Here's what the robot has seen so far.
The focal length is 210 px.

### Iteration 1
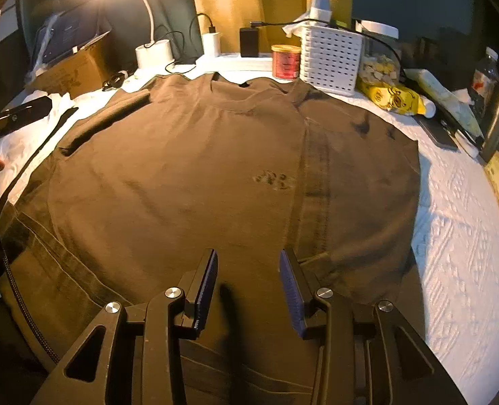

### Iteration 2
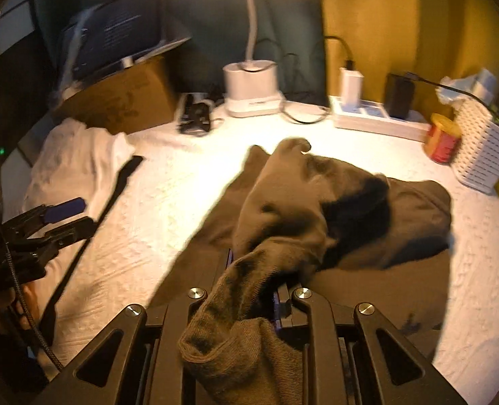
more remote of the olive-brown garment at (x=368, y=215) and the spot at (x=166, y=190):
the spot at (x=166, y=190)
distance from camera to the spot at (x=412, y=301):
116 mm
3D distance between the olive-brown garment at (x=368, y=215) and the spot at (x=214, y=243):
136 mm
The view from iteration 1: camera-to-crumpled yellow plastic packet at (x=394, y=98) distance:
236 mm
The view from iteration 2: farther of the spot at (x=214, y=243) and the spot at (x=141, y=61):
the spot at (x=141, y=61)
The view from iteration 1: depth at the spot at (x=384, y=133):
206 mm
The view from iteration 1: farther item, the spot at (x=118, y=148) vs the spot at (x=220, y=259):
the spot at (x=118, y=148)
